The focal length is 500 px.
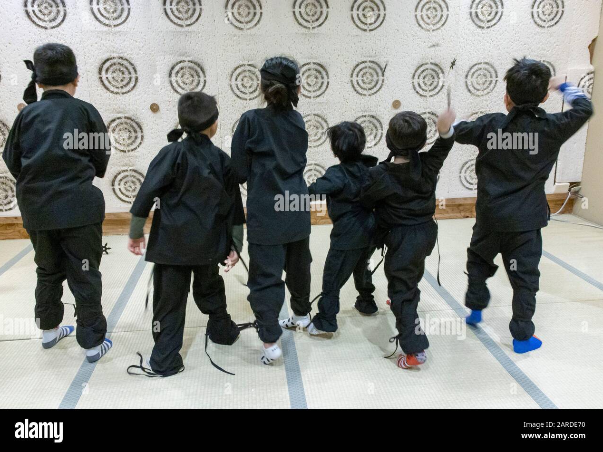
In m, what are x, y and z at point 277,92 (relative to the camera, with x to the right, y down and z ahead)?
(-0.08, -0.43, 1.62)

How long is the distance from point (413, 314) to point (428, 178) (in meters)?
0.47

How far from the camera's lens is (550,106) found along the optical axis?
3.14 metres

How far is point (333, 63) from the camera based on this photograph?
9.62ft

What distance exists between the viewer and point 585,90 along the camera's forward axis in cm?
313

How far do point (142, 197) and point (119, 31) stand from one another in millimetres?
1642

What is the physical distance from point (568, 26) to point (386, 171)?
2.14 meters

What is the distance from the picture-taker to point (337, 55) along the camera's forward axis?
9.59 ft

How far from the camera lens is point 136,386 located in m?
1.67

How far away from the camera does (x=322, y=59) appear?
115 inches

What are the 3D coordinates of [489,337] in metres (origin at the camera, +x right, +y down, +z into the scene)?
(0.73, 0.43, 1.95)

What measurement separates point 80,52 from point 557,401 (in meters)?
2.79

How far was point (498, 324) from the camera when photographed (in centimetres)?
204

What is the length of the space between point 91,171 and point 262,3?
157 cm

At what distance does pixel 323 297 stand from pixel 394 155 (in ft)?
1.98

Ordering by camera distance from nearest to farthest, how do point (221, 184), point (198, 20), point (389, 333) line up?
point (221, 184)
point (389, 333)
point (198, 20)

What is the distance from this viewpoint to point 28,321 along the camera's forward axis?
209 centimetres

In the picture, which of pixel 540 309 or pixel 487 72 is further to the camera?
pixel 487 72

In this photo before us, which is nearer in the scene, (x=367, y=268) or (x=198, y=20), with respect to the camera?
(x=367, y=268)

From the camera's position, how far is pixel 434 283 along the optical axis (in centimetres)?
241

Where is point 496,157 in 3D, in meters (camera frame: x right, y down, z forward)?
(0.67, -0.23, 1.71)

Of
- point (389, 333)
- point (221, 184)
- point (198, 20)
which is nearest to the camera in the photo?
point (221, 184)

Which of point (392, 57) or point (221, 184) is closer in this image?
point (221, 184)
